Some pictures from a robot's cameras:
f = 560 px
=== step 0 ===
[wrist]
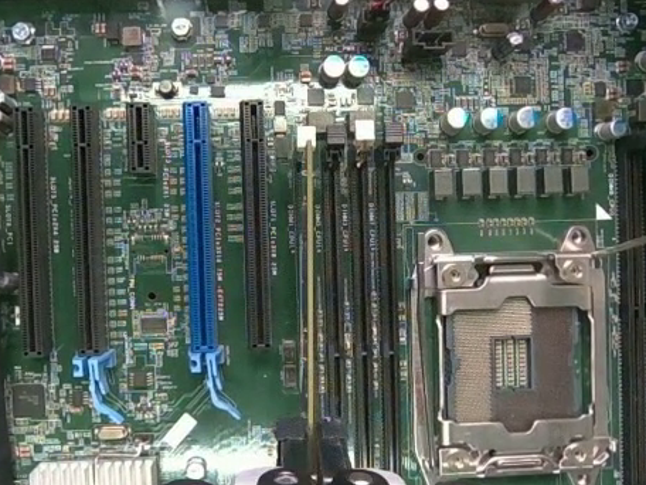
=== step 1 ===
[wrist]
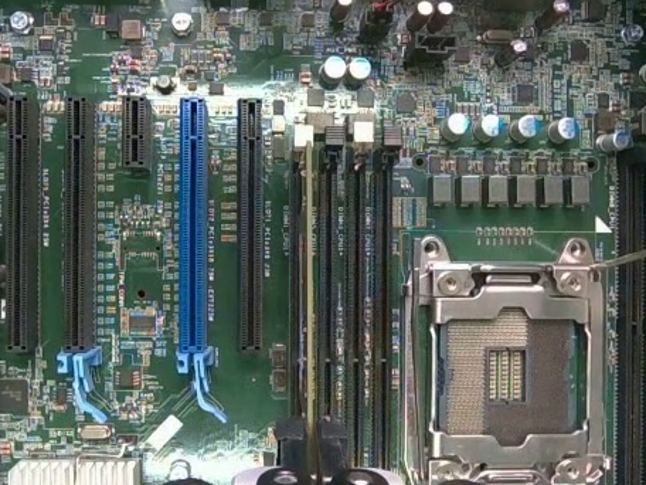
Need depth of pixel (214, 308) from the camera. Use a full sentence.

Pixel (214, 308) lies at roughly 0.20 metres from the camera.

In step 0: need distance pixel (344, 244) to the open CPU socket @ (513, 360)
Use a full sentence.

From pixel (344, 244) to the open CPU socket @ (513, 360) it is 0.08 metres.

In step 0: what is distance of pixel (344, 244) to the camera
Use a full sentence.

Pixel (344, 244) sits 0.21 metres from the camera.

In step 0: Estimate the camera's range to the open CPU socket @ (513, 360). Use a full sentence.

In camera coordinates, the open CPU socket @ (513, 360) has a depth of 0.22 metres.

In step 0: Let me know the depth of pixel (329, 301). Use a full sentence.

The estimated depth of pixel (329, 301) from the camera is 0.21 metres.

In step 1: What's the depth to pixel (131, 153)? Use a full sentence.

The photo places pixel (131, 153) at a depth of 0.19 metres.

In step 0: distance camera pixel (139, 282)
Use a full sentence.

The depth of pixel (139, 282) is 0.20 metres.

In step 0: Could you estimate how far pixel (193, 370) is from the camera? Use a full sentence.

The photo places pixel (193, 370) at a depth of 0.19 metres.

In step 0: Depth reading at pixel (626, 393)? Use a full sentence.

Pixel (626, 393) sits 0.22 metres from the camera.

